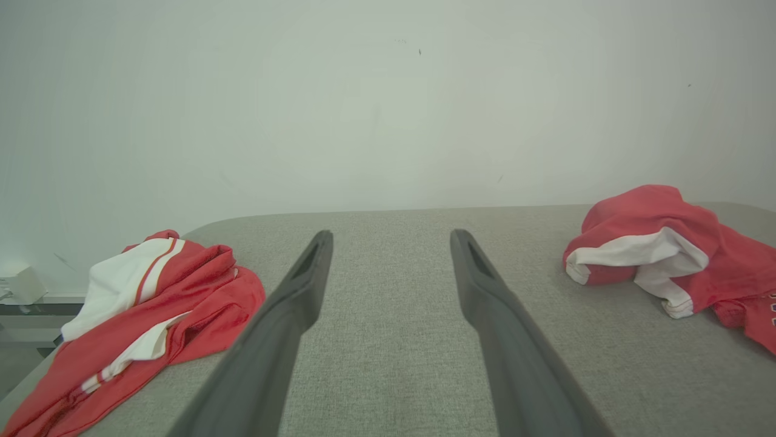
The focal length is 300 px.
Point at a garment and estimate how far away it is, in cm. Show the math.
Location: (655, 213)
Endpoints: (666, 313), (704, 208)
Size in the image = sqrt((704 - 666)**2 + (313 - 208)**2) = 112 px
Physical size ~ 9.8 cm
Distance = focal length * physical size / size in the image = 300 * 9.8 / 112 = 26.2 cm
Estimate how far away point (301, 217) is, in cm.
47.8
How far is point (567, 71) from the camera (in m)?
0.558
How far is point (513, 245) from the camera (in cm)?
36.0
